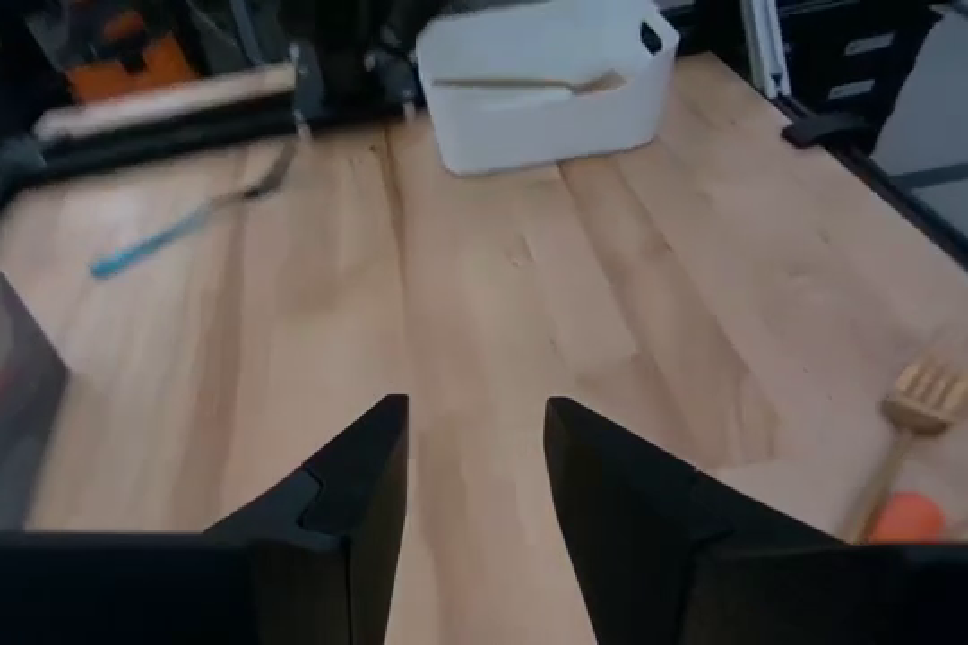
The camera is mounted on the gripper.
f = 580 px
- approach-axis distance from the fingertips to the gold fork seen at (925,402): 15.9 centimetres.
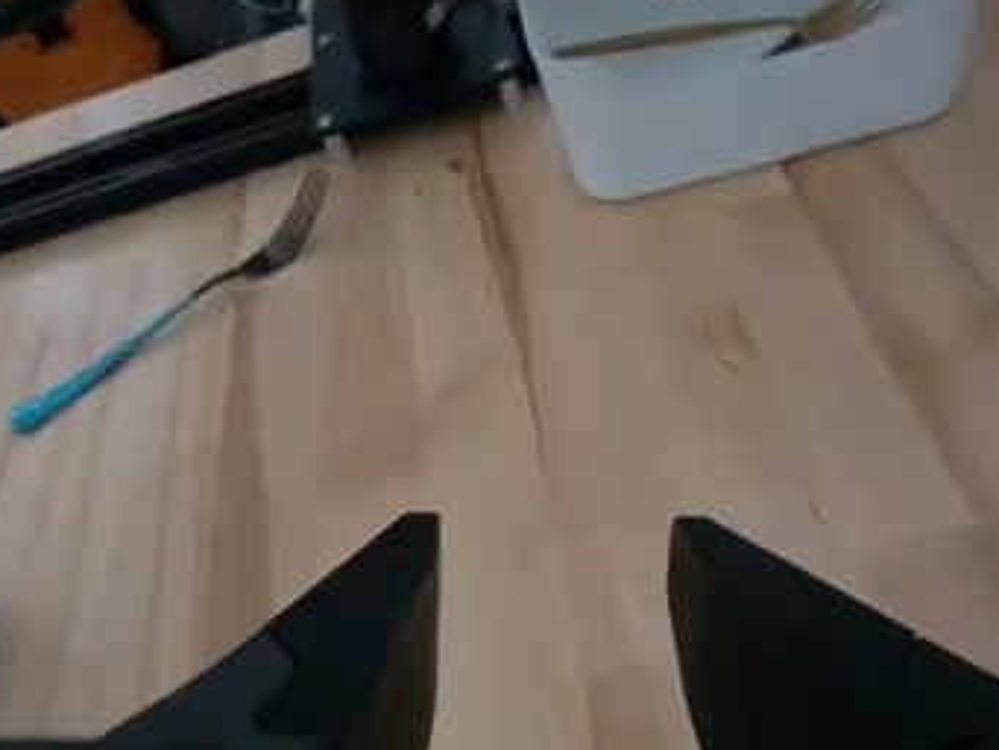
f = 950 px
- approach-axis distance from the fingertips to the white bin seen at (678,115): 34.6 centimetres.
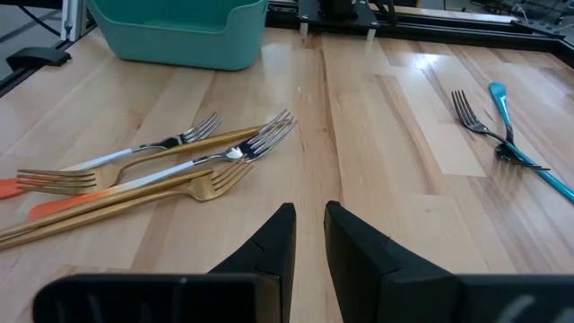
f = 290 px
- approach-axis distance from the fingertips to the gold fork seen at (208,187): 10.7 centimetres.
